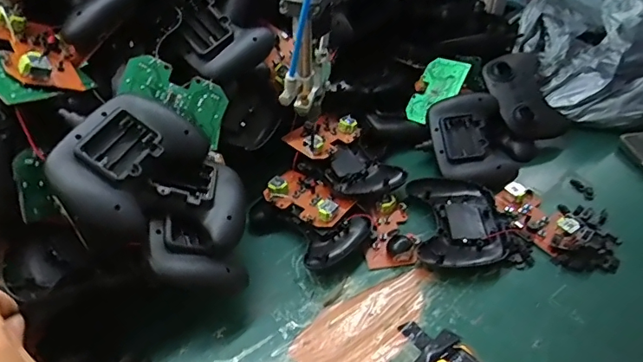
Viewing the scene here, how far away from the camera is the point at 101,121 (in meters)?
0.388

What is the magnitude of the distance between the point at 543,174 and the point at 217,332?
0.409 m

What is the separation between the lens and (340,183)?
1.721 ft

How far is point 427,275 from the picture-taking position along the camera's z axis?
472 millimetres

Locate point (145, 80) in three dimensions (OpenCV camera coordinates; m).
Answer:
(-0.156, -0.089, 0.429)

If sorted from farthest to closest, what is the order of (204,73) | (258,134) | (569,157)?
(569,157)
(258,134)
(204,73)

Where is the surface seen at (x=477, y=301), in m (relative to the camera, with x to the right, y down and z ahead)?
(0.143, 0.111, 0.446)

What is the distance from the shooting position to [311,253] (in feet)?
1.559

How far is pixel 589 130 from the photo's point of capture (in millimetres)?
625

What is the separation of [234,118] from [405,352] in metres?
0.291

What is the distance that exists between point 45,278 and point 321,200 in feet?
0.833

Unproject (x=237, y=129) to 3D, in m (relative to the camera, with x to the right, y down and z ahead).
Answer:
(-0.091, -0.055, 0.521)

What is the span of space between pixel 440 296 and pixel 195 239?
9.07 inches

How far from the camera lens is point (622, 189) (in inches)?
21.48

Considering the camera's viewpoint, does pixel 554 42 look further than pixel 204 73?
Yes

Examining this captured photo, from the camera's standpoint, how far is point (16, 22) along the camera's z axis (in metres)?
0.402

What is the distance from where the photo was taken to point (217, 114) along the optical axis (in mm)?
440

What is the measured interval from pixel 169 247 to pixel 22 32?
8.66 inches

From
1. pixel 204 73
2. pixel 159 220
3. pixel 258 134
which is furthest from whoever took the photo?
pixel 258 134

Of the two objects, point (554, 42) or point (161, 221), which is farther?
point (554, 42)

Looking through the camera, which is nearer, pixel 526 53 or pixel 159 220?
pixel 159 220

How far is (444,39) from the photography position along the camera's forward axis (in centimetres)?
64.4

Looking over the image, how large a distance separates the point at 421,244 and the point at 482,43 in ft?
1.018
